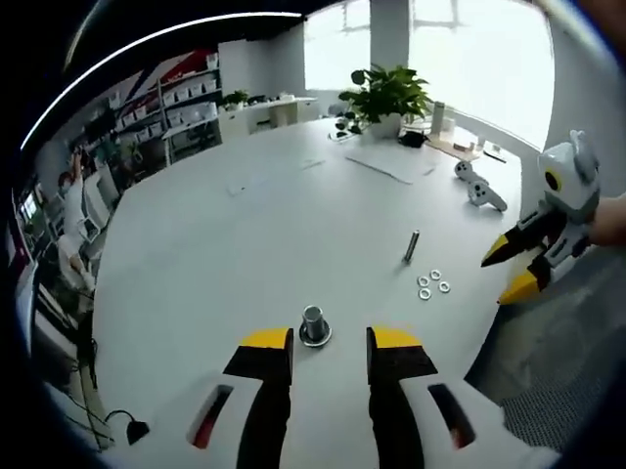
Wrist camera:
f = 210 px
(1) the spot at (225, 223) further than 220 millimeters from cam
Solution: Yes
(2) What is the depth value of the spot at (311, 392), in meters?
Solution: 0.179 meters
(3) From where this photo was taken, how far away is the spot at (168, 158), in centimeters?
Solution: 211.5 centimeters
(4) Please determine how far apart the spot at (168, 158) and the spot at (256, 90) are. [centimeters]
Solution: 326.7 centimeters
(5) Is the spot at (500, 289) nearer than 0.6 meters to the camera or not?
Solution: Yes
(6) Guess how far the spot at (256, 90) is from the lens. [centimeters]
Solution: 403.5 centimeters
